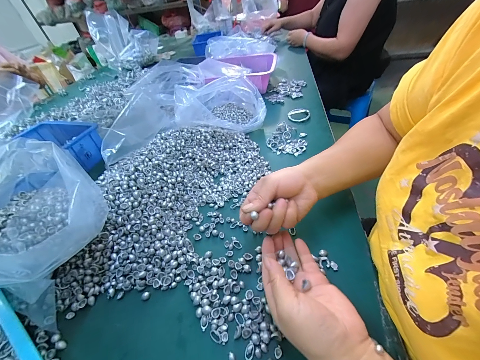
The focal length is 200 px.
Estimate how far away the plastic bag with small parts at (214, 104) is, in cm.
55.4
